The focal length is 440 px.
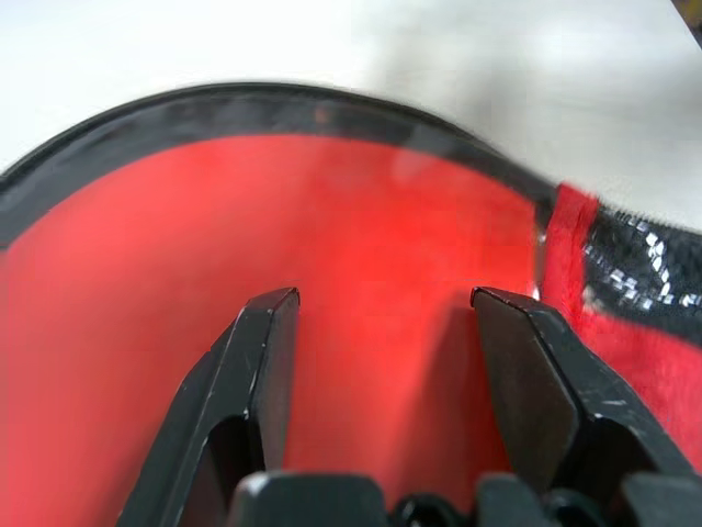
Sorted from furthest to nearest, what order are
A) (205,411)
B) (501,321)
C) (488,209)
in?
(488,209) → (501,321) → (205,411)

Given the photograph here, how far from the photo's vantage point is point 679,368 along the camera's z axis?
9.5 centimetres

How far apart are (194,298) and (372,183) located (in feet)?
0.206

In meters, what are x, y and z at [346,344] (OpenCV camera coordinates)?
(-0.002, 0.019, 0.103)

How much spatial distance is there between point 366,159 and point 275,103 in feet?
0.152

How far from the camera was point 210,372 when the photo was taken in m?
0.066

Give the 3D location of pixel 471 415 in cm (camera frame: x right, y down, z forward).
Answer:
(2.6, 3.3, 9.4)

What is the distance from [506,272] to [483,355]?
2.4 centimetres

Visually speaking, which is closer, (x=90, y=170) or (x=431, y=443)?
(x=431, y=443)

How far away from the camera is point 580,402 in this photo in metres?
0.061

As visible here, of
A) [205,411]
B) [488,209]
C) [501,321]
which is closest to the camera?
[205,411]

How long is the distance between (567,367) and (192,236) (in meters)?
0.101

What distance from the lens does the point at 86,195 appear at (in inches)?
5.22

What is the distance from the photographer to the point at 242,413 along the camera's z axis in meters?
0.061

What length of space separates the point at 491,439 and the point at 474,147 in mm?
94

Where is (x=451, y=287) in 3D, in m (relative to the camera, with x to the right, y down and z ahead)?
(0.025, 0.006, 0.111)

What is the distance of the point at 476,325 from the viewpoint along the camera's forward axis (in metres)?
0.105

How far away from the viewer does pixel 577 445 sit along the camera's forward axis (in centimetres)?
6.2

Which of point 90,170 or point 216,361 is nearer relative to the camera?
point 216,361

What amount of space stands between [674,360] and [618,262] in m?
0.026

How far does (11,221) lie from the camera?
0.422 feet

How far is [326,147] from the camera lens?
0.145 metres
